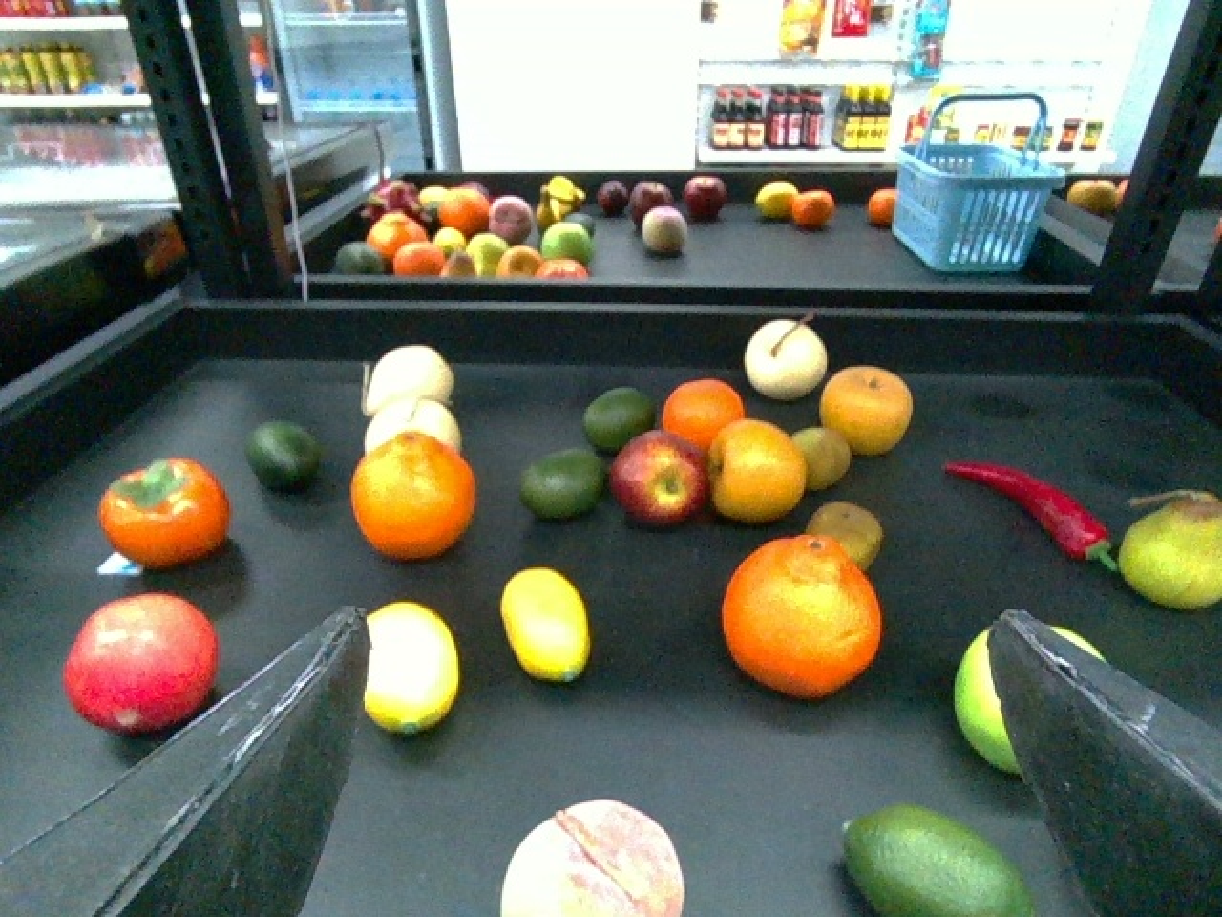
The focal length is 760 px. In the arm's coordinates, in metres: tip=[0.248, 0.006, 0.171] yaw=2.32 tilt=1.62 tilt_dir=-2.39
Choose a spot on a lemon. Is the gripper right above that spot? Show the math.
Lemon: pixel (541, 602)
Where the gripper would land: below the picture
Offset right in the picture ≈ -0.066 m
Offset up in the picture ≈ 0.355 m
Picture right, in the arm's axes = (cos(yaw), sin(yaw)) = (cos(2.32), sin(2.32)) = (-0.681, 0.732)
Picture up, in the arm's axes = (-sin(yaw), cos(yaw)) = (-0.732, -0.681)
Move = offset right × picture right + offset up × picture up = -0.066 × (-0.681, 0.732) + 0.355 × (-0.732, -0.681) = (-0.215, -0.290) m
New position = tip + move = (0.248, 0.006) + (-0.215, -0.290) = (0.033, -0.284) m
Length of the move = √((-0.215)² + (-0.290)²) = 0.361 m
Lined up (within 0.02 m)? 0.361 ≥ 0.02, so no
